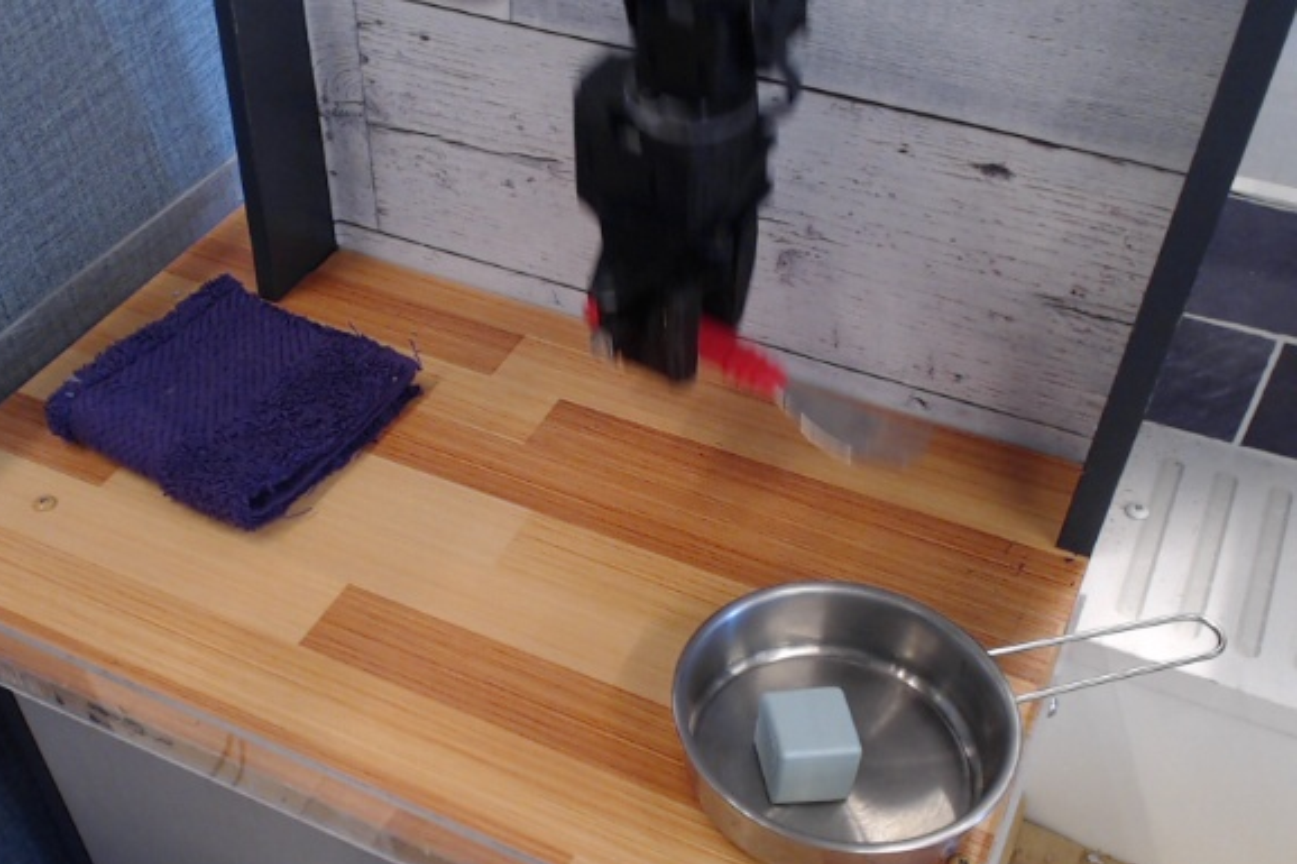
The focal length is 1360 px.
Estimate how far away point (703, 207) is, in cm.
43.3
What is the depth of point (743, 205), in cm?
47.1
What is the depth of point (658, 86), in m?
0.406
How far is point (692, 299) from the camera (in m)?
0.452
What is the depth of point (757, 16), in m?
0.375
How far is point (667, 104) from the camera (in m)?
0.409
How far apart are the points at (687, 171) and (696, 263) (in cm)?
5.1
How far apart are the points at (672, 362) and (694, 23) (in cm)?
12.2
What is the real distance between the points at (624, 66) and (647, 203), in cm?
4.2
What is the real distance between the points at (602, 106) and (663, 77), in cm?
2.6
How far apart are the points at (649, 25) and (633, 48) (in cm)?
4.0
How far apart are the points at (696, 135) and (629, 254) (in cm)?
4.8
